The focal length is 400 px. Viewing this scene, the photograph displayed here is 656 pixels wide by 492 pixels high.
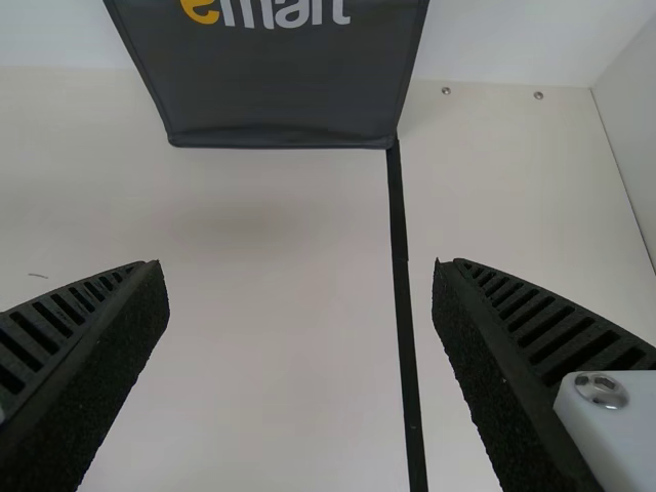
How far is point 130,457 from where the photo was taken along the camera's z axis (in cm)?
37.5

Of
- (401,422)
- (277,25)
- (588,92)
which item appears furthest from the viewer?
(588,92)

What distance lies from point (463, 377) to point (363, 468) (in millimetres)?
341

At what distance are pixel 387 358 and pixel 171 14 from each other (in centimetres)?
38.7

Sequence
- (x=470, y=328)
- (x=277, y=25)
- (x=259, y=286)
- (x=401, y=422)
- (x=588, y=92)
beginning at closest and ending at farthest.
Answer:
(x=470, y=328) → (x=277, y=25) → (x=401, y=422) → (x=259, y=286) → (x=588, y=92)

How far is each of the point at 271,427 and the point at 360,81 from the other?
37.0 cm

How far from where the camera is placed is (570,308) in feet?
0.28

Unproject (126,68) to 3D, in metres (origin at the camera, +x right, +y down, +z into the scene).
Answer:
(-0.294, -0.258, 0.579)

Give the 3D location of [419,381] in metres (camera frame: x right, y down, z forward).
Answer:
(0.094, 0.141, 0.417)

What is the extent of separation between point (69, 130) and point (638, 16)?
752mm

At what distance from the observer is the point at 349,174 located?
520mm

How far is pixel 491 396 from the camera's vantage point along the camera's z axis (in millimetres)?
78

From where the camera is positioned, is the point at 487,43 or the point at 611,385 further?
the point at 487,43

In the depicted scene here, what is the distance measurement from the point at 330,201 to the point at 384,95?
13.9 centimetres

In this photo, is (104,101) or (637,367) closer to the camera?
(637,367)

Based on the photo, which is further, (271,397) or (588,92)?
(588,92)

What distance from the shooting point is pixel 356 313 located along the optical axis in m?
0.45

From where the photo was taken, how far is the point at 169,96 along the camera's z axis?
455 mm

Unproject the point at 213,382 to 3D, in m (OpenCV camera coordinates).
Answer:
(-0.117, 0.139, 0.406)

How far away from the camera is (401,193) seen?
51.3 centimetres

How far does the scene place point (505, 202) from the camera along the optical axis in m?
0.52

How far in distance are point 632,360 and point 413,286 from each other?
391mm

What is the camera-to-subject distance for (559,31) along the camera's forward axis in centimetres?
52.7
